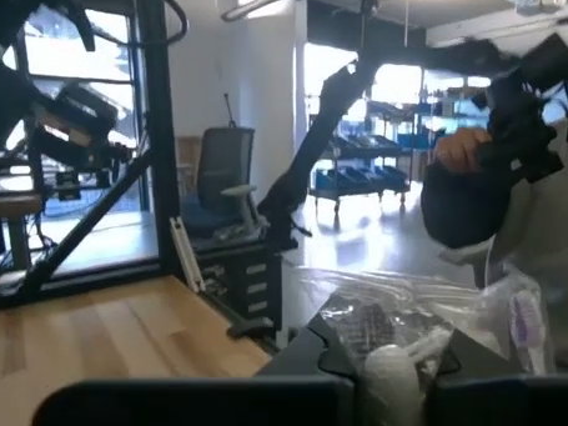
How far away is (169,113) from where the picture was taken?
0.730 meters

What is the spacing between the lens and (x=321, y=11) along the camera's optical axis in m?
5.005

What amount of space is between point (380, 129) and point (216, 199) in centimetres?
302.0

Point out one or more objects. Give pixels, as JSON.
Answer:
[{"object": "clear-wrapped toothbrush", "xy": [410, 355]}]

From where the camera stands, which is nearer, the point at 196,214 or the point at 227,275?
the point at 227,275

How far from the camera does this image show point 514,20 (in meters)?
4.465

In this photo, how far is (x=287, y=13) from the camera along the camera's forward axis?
14.409 ft

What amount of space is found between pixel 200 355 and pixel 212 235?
2120 millimetres

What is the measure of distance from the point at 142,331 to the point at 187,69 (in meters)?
4.196

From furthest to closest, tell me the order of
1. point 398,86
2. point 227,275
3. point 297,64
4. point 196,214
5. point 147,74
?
point 398,86 > point 297,64 > point 196,214 > point 227,275 > point 147,74

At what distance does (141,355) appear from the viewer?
1.656ft

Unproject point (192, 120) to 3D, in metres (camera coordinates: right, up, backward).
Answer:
(-0.963, 0.993, -4.494)

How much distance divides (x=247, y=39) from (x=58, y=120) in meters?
4.478

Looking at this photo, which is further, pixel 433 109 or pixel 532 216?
pixel 433 109

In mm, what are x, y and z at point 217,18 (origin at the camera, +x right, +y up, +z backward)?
(-671, 2013, -4283)

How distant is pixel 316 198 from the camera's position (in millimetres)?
4932

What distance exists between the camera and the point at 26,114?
249 millimetres

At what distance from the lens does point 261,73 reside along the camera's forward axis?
4.454 m
